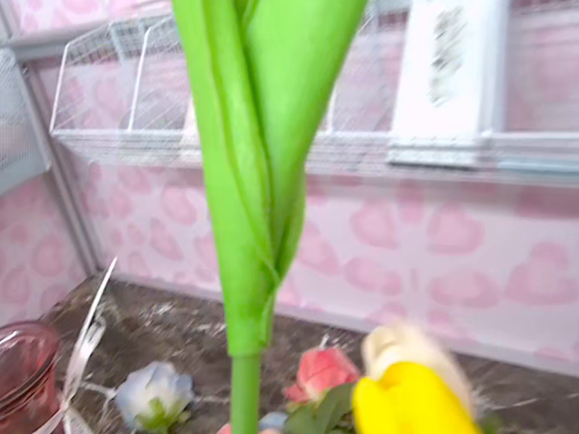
Q1. Is the pale blue-white rose at (157, 390) narrow enough for the jaws at an opening of 0.17 m? Answer yes or no.
A1. yes

Q2. Which 3D move takes the green tulip stem at (246, 362) to the pale blue-white rose at (157, 390), stated as camera left/right, up/down and forward/back distances?
A2. 0.081 m left / 0.156 m down / 0.467 m forward

